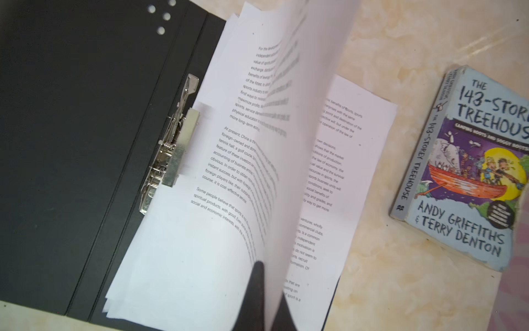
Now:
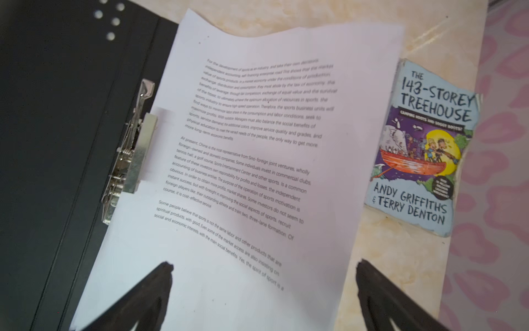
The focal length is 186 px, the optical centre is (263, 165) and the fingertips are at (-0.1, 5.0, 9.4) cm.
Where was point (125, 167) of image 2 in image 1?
[164, 159]
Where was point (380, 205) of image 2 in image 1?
[424, 226]
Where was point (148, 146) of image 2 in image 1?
[189, 141]
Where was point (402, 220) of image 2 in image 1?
[448, 245]
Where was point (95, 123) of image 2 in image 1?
[140, 115]
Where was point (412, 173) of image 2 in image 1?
[464, 195]
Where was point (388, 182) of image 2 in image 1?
[434, 201]
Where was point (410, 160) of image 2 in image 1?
[463, 179]
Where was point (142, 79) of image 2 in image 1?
[187, 74]
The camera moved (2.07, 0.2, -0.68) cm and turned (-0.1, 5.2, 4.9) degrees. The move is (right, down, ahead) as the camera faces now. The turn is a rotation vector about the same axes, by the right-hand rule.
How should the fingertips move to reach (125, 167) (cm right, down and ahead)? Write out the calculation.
Match in image 1: (164, 159)
Lens distortion: small
Corrected for the turn = (164, 159) rotated by (0.1, -5.2, -4.9) degrees = (141, 168)
Parallax in x = 141 − 125 = 16 px
Pixels from centre = 141 − 263 = -122 px
Depth = (focal length × move right − pixels from centre × move ahead) ÷ parallax = (186 × 2.07 − (-122) × (-0.68)) ÷ 16 = (385.02 − 82.96) ÷ 16 = 302.06 ÷ 16 = 18.9 cm
Right of the camera = (x − centre x) × depth ÷ focal length = (125 − 263) × 18.9 ÷ 186 = -14.0 cm
Down from the camera = (y − centre y) × depth ÷ focal length = (167 − 165) × 18.9 ÷ 186 = 0.2 cm
From the fingertips = (right, down, depth) − fingertips = (-14.0, 0.2, 18.9) − (-0.1, 5.0, 9.4) = (-13.9, -4.8, 9.5) cm
Between the fingers? no
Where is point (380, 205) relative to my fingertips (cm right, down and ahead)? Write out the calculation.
Match in image 1: (424, 226)
Lens distortion: small
Corrected for the turn = (424, 226) rotated by (0.1, -5.2, -4.9) degrees = (401, 209)
Parallax in x = 401 − 380 = 21 px
Pixels from centre = 401 − 263 = 138 px
Depth = (focal length × move right − pixels from centre × move ahead) ÷ parallax = (186 × 2.07 − 138 × (-0.68)) ÷ 21 = (385.02 − (-93.84)) ÷ 21 = 478.86 ÷ 21 = 22.8 cm
Right of the camera ≈ 14.4 cm
Down from the camera ≈ 4.5 cm
From the fingertips = (right, down, depth) − fingertips = (14.4, 4.5, 22.8) − (-0.1, 5.0, 9.4) = (14.5, -0.5, 13.4) cm
Between the fingers? no
